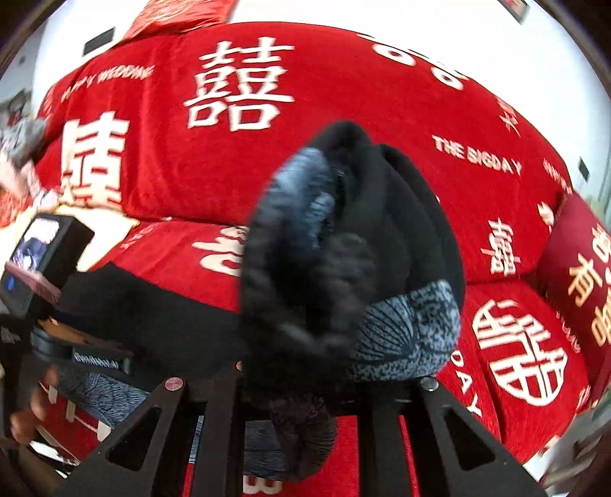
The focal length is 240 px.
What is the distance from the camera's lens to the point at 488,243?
0.458 m

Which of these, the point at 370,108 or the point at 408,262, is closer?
the point at 408,262

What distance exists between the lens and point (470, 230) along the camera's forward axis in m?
0.465

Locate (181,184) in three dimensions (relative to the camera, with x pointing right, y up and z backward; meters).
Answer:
(-0.266, 0.166, -0.456)

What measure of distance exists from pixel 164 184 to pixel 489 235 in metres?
0.811

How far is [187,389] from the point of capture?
0.220 feet

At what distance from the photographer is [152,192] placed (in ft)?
1.543

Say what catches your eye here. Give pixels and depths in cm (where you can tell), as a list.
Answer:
- pants [344,268]
- red cushion [581,268]
- sofa [344,96]: 40.5 cm

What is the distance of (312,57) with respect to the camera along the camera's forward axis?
37.5 centimetres

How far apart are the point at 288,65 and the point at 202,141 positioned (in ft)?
0.828

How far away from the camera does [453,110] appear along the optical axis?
411 mm

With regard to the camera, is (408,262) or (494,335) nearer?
(408,262)

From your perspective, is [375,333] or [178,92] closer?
[375,333]

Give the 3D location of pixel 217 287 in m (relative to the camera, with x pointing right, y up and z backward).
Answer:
(-0.124, -0.042, -0.331)

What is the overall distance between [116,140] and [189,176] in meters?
0.288

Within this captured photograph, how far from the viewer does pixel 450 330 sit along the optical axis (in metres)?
0.066

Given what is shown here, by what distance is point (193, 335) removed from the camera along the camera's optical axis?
0.234m

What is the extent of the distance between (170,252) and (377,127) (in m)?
0.490
